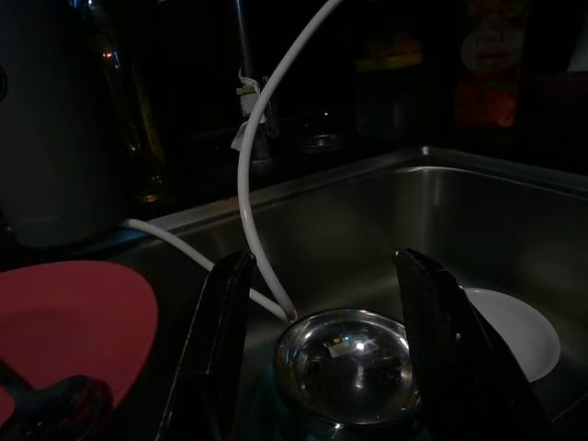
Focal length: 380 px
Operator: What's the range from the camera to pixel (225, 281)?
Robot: 84 mm
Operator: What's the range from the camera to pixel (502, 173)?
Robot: 465 mm
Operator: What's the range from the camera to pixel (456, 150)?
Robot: 527 mm
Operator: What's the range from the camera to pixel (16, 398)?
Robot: 184 mm
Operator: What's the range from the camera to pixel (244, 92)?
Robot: 456 mm
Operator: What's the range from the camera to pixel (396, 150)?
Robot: 548 mm
